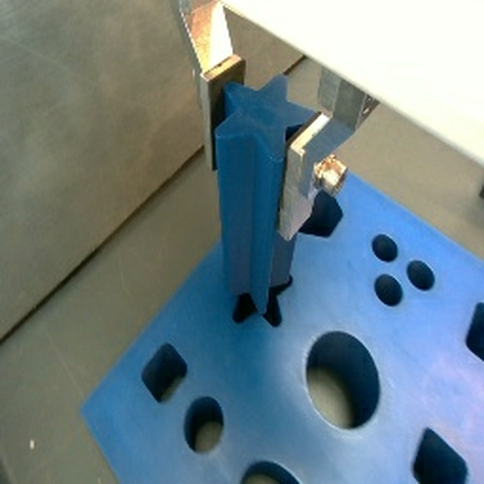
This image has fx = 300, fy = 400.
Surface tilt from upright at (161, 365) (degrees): 15
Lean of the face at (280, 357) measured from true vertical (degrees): 89
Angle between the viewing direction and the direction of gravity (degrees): 36
